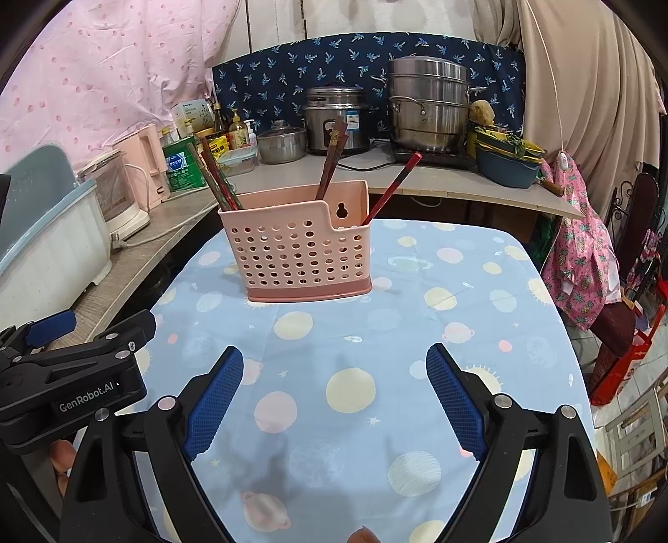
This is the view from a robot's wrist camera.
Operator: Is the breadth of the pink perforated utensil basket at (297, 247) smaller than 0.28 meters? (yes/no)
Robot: yes
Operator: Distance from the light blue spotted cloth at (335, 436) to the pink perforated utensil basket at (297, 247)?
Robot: Roughly 0.218 meters.
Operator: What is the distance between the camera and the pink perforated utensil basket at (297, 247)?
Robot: 0.314 meters.
